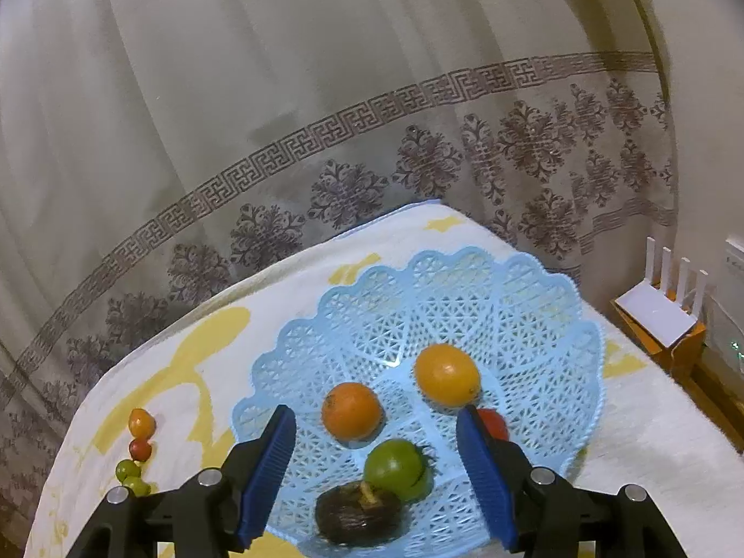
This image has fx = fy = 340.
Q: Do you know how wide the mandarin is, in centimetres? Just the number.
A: 3.7
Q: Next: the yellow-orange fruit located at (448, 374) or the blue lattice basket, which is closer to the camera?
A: yellow-orange fruit
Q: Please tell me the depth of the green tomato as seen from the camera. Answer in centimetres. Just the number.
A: 15.1
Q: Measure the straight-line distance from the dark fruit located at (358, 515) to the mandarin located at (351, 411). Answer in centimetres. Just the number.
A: 7.4
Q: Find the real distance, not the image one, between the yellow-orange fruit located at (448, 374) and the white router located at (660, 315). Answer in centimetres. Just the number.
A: 83.3
